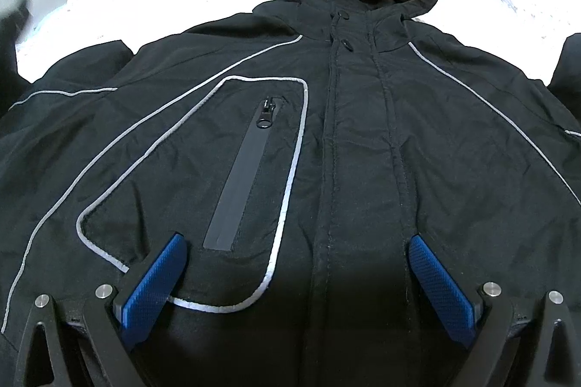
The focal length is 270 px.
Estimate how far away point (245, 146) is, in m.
0.157
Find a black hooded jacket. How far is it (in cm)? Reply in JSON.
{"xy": [342, 138], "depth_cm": 15.7}
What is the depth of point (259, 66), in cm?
21.8
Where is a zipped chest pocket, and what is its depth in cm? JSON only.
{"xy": [253, 164], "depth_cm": 14.8}
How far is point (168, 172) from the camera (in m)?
0.142
